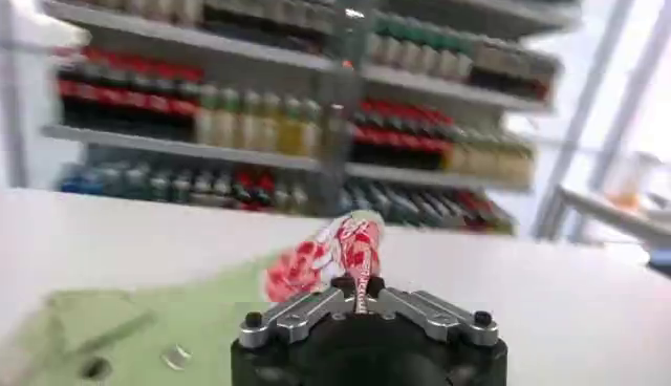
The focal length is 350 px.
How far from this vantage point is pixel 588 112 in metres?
2.229

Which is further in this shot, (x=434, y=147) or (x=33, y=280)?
(x=434, y=147)

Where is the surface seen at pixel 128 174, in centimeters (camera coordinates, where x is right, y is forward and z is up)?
(-71.3, 117.9, 7.8)

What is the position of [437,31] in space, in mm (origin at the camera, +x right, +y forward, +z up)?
(384, 1305, 627)

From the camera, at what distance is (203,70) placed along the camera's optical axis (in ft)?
4.504

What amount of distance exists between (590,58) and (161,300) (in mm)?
2618

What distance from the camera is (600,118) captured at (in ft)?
7.415

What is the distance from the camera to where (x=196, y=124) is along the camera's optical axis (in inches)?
47.65

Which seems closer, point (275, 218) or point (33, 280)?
point (33, 280)

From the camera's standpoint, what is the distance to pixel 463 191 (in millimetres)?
1699

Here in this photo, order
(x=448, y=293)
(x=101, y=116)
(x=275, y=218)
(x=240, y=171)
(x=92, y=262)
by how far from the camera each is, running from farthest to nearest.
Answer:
(x=240, y=171)
(x=101, y=116)
(x=275, y=218)
(x=448, y=293)
(x=92, y=262)

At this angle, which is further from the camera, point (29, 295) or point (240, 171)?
point (240, 171)

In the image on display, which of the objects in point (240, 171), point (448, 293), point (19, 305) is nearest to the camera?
point (19, 305)

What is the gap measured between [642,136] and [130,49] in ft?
10.011

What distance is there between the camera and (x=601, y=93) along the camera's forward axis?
2197 mm

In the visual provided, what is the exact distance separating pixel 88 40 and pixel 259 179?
842 mm

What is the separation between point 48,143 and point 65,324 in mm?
1634

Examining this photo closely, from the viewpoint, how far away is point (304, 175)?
1493 millimetres

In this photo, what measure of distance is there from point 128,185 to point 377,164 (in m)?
0.904

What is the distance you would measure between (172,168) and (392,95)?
3.252 feet

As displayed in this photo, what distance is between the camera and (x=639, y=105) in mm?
2259

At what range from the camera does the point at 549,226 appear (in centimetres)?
143.1

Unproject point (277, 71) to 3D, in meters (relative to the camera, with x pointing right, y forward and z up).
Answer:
(-0.249, 1.452, 0.528)
